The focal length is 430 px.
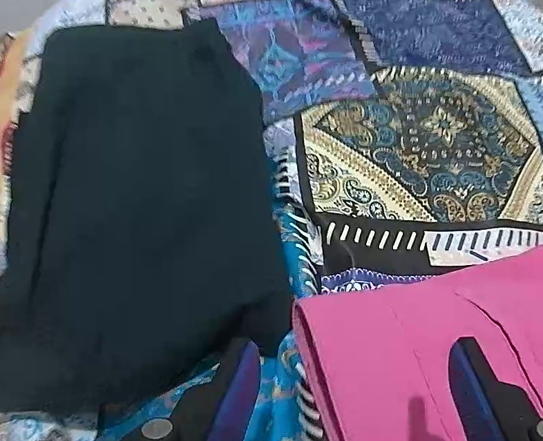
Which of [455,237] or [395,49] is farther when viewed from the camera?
[395,49]

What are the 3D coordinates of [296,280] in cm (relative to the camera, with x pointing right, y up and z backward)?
(1.4, -3.4, -24.0)

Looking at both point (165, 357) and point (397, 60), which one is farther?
point (397, 60)

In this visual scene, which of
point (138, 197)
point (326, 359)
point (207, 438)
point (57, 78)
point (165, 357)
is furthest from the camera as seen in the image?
point (57, 78)

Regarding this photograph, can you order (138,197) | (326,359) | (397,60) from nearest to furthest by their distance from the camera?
1. (326,359)
2. (138,197)
3. (397,60)

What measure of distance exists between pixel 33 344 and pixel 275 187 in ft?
0.664

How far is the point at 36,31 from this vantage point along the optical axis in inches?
19.95

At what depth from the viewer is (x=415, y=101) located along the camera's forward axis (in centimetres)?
34.1

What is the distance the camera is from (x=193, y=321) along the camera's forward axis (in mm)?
230

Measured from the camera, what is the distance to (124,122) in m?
0.321

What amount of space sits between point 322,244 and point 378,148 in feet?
0.308

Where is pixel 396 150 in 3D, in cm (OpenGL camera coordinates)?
(9.4, 5.4, -31.0)

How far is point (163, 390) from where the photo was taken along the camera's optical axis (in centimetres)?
24.6

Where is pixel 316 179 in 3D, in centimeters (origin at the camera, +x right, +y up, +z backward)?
(3.0, 2.8, -28.7)

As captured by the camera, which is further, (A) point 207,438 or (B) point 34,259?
(B) point 34,259

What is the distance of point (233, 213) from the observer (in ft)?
0.864

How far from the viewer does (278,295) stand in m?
0.227

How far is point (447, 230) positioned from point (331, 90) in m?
0.165

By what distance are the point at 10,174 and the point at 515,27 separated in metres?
0.590

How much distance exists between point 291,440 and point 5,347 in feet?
0.678

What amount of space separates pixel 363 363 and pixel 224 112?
0.709 feet

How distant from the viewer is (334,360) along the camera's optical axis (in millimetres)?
183

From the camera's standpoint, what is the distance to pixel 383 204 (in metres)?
0.285
